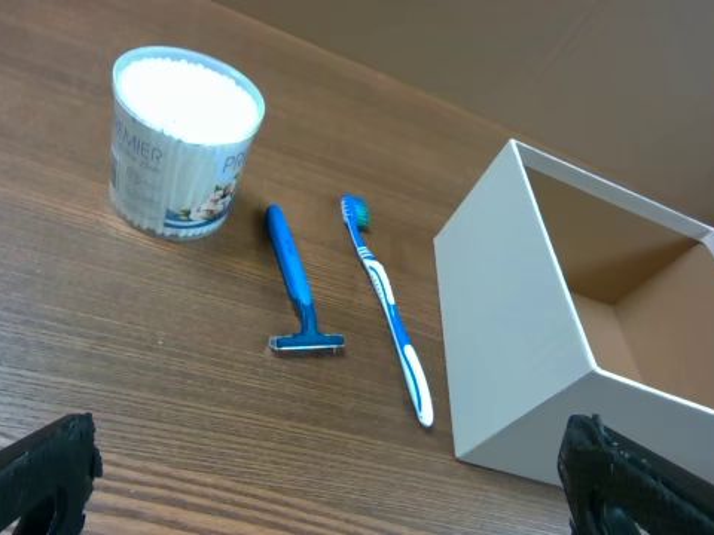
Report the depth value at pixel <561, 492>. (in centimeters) Roughly 28.1 cm from the viewpoint.
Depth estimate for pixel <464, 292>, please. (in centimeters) That's 32.2 cm.
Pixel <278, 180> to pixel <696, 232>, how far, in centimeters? My estimate is 31.7 cm.
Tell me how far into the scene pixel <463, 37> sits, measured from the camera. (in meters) The camera is 0.557 m from pixel <463, 37>.
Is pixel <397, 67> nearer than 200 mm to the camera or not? No
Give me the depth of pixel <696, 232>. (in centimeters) That's 37.2 cm.
